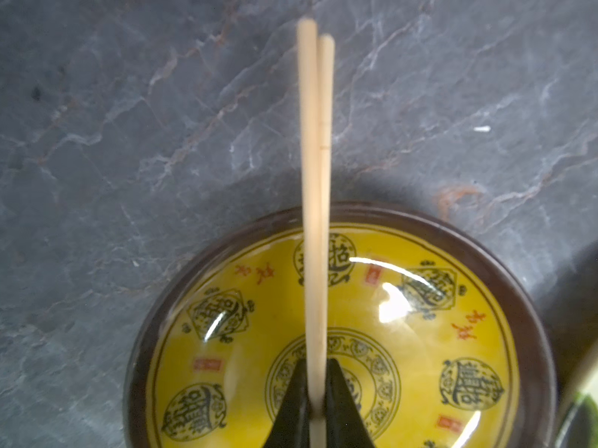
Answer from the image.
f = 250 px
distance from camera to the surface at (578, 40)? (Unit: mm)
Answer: 79 mm.
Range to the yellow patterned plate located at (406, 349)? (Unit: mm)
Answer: 95 mm.
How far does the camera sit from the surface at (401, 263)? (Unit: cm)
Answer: 8.7 cm.
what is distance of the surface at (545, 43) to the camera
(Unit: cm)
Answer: 8.0 cm.
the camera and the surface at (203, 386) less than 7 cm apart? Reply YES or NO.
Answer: NO.
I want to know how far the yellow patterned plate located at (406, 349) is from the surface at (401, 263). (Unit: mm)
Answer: 34 mm.
